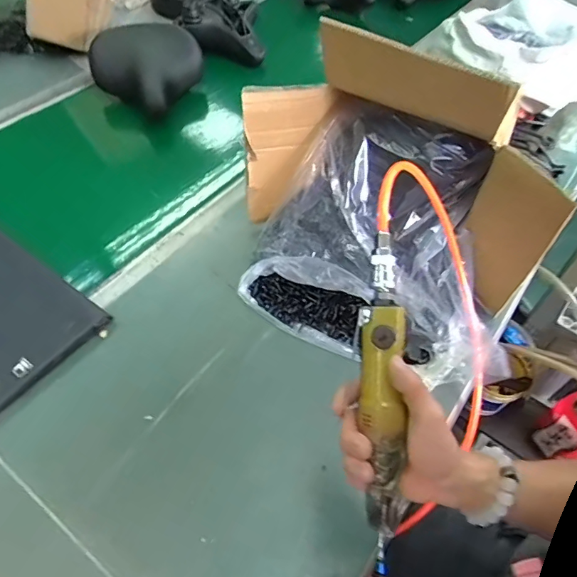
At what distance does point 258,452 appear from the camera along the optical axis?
574mm

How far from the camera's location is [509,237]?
0.623 metres

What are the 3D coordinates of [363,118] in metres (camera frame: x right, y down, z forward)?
(0.106, -0.238, 0.637)

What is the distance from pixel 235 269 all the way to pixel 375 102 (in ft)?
1.086

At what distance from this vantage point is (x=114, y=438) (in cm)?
57.3

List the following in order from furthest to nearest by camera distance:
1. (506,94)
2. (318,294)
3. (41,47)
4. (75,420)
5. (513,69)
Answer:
(41,47)
(513,69)
(318,294)
(75,420)
(506,94)

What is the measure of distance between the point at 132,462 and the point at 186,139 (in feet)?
2.278

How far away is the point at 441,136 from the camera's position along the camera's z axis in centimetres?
60.6

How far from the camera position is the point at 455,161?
0.619m

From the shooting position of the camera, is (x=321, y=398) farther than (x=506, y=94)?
Yes

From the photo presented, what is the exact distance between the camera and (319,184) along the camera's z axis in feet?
2.292

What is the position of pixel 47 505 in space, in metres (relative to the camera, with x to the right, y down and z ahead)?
(-0.280, 0.252, 0.532)

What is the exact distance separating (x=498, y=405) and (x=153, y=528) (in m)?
0.699

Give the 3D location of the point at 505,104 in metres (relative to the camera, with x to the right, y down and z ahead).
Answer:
(0.238, -0.201, 0.497)

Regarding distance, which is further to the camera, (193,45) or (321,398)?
(193,45)

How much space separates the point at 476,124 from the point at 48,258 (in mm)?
1115

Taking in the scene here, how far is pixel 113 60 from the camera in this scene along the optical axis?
0.966m

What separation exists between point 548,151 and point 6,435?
41.99 inches

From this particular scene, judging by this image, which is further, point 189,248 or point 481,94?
point 189,248

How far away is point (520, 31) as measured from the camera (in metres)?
1.029

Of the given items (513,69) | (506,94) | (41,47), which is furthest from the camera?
(41,47)

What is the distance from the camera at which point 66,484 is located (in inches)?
21.39

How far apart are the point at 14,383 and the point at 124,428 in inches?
6.26
